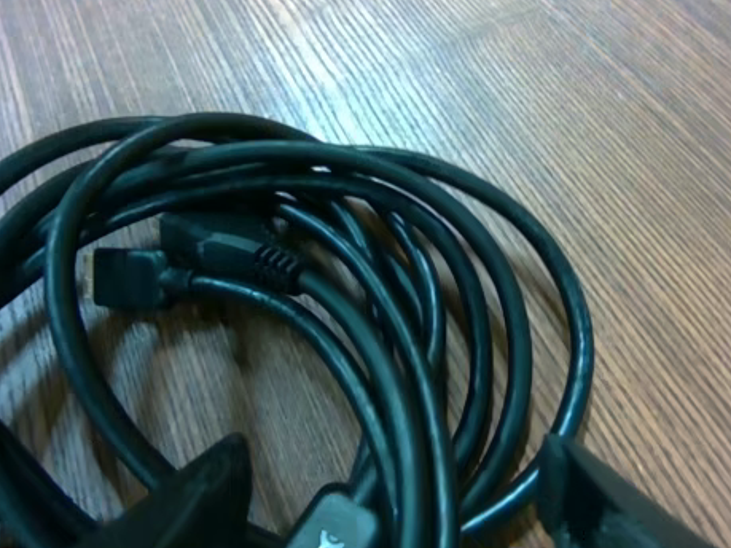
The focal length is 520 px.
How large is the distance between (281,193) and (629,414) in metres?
0.102

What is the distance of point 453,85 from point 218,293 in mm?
106

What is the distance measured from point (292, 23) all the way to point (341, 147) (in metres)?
0.092

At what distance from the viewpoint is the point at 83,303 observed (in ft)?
0.462

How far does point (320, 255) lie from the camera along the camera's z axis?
141 millimetres

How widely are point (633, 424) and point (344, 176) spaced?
9.3 cm

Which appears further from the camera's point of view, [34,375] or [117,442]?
[34,375]

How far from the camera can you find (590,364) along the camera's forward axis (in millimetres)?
118

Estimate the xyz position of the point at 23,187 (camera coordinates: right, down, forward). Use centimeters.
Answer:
(-10.2, -2.6, 16.0)

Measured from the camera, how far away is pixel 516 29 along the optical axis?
0.185m

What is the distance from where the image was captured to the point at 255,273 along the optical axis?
0.121 m

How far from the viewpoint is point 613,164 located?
15.5cm

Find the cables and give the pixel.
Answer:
(297, 258)

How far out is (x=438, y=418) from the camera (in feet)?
0.322

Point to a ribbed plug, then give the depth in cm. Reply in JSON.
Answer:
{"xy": [242, 260], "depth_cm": 12.1}

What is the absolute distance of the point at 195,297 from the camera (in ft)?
0.460

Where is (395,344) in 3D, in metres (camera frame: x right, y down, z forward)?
(0.007, 0.015, 0.111)

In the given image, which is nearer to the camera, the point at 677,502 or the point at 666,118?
the point at 677,502
